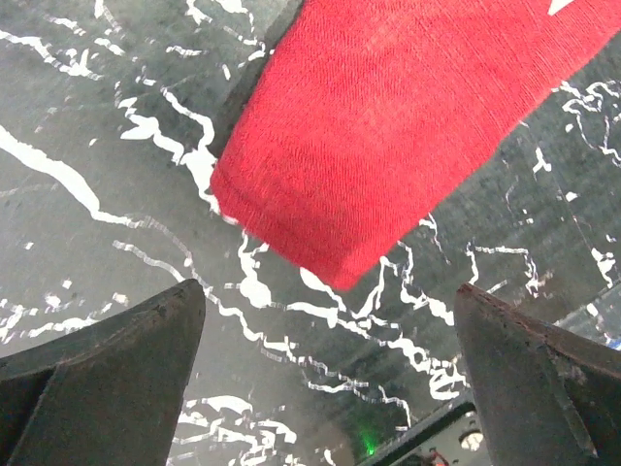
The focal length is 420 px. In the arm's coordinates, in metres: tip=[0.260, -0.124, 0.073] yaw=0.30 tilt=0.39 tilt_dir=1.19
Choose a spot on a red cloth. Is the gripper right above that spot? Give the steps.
Red cloth: pixel (403, 82)
Going straight down, the gripper lands at: (310, 241)
Offset right in the picture: about 0.036 m
Offset up in the picture: about 0.062 m
Picture right, in the arm's axes = (cos(yaw), sin(yaw)) = (cos(0.30), sin(0.30)) = (0.955, 0.296)
Picture up, in the arm's axes = (-sin(yaw), cos(yaw)) = (-0.296, 0.955)
Move = offset right * picture right + offset up * picture up = 0.036 * (0.955, 0.296) + 0.062 * (-0.296, 0.955) = (0.016, 0.070) m
New position = tip + move = (0.260, -0.124) + (0.016, 0.070) = (0.276, -0.054) m
Distance to move = sqrt(0.016^2 + 0.070^2) = 0.072 m
Lined up (within 0.02 m)? 0.072 >= 0.02, so no
